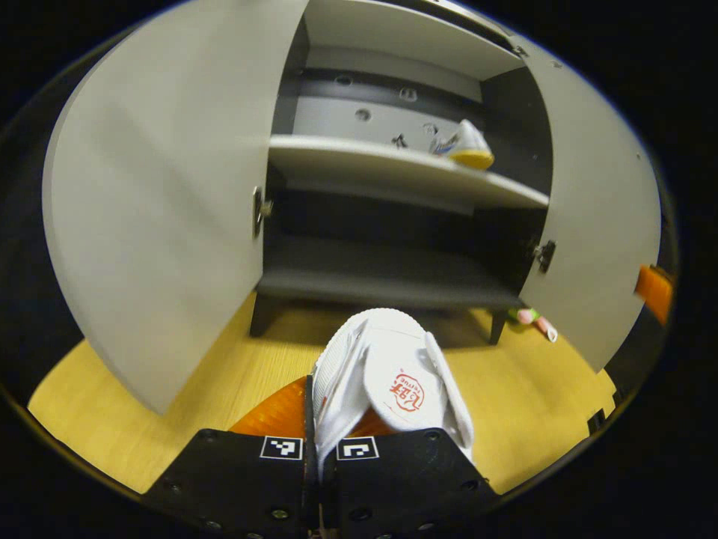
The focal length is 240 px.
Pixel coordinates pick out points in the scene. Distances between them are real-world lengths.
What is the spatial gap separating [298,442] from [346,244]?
1.421 ft

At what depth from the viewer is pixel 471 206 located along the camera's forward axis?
20.54 inches

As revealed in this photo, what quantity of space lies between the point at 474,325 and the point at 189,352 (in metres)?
0.501

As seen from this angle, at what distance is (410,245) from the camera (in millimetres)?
570

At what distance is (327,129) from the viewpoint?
1.541ft

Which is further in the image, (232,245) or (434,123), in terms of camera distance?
(434,123)

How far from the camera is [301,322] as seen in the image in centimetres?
39.3

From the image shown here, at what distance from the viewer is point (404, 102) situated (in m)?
0.441

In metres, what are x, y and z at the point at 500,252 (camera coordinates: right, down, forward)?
(0.302, -0.041, 0.443)

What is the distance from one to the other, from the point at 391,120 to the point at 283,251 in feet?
1.429

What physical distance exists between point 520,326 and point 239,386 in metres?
0.600

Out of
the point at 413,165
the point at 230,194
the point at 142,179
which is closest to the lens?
the point at 142,179

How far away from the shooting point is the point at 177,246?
0.117 meters

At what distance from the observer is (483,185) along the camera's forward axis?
30.3cm

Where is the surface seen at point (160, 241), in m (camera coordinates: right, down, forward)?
(-0.110, -0.019, 0.099)

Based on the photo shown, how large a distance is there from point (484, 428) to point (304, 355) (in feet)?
0.961

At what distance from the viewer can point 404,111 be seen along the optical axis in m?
0.455

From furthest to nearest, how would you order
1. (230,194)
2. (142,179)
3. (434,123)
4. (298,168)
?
(434,123) > (298,168) > (230,194) > (142,179)

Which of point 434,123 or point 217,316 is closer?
point 217,316

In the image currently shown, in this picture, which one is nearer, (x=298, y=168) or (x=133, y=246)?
(x=133, y=246)

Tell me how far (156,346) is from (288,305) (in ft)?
1.090

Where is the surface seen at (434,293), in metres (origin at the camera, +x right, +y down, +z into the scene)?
(0.106, 0.038, 0.323)

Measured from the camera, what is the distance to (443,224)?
54.7cm
